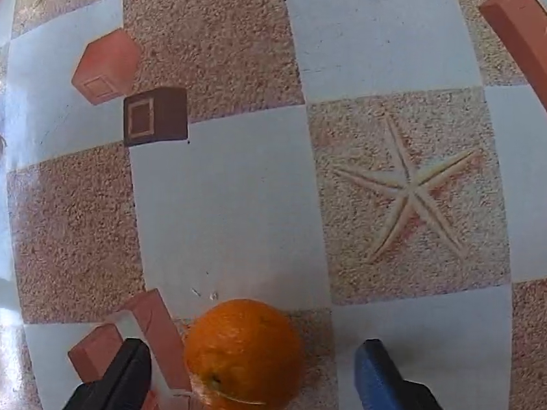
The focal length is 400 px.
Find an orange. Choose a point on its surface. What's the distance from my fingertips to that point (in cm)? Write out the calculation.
Where the fingertips would meet: pixel (255, 352), depth ≈ 12.9 cm
Orange: pixel (243, 357), depth ≈ 11.9 cm
Forward = object depth - fingertip depth = 11.9 - 12.9 = -1.0 cm
Right of the fingertips ≈ -0.4 cm
Down from the fingertips ≈ -0.1 cm
Total distance = √(forward² + right² + down²) = √((-1.0)² + (-0.4)² + (-0.1)²) = 1.1 cm
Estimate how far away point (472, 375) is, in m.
0.134
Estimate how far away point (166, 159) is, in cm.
15.5
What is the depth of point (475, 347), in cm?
13.3
